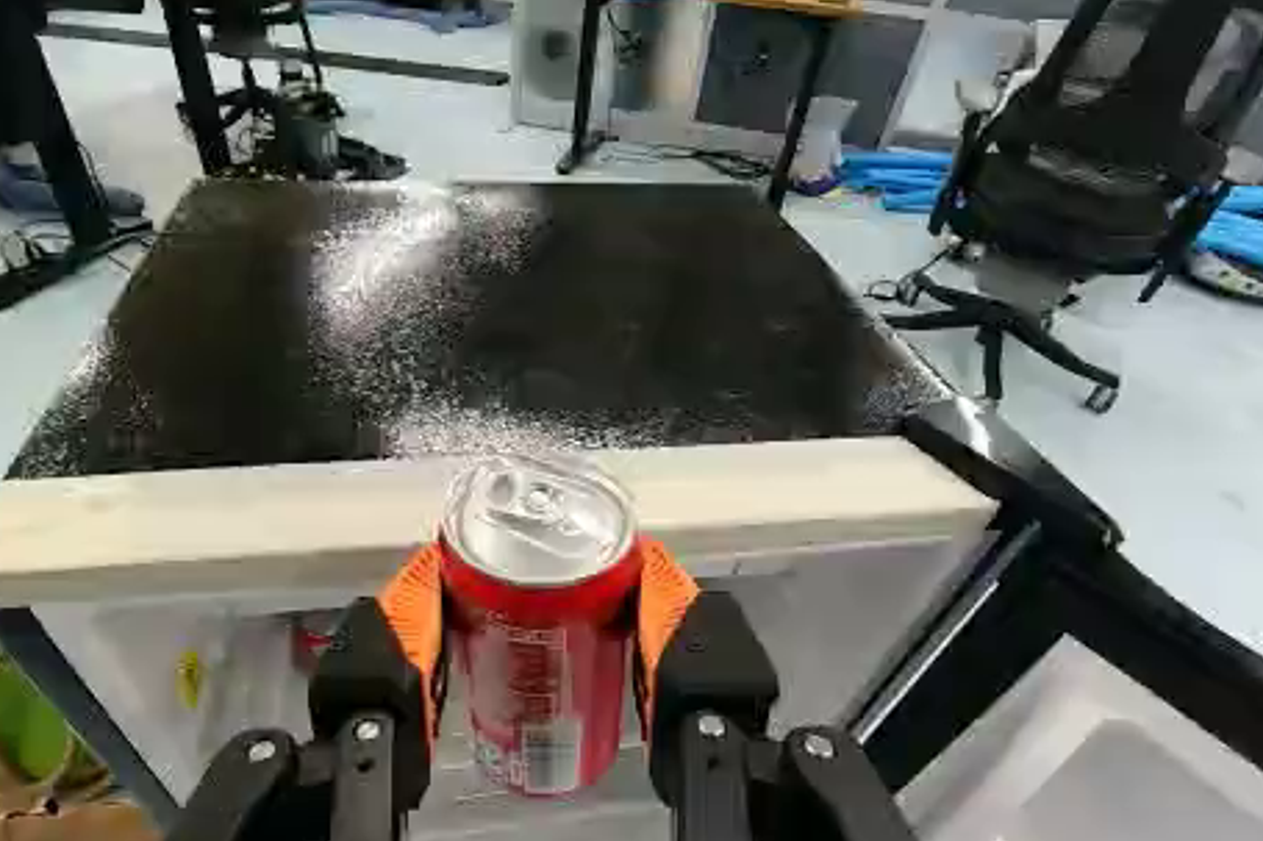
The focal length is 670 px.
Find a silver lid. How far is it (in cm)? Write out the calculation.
Location: (528, 520)
Opposite edges: (446, 513), (634, 528)
Span in pixels = sqrt((634 - 446)^2 + (528 - 513)^2) = 189 px
Real span ≈ 5.0 cm
Distance from the camera = focal length * real span / span in pixels = 670 * 5.0 / 189 = 17.7 cm
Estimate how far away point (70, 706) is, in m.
0.303
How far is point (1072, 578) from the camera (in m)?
0.282
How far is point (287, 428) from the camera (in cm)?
31.0
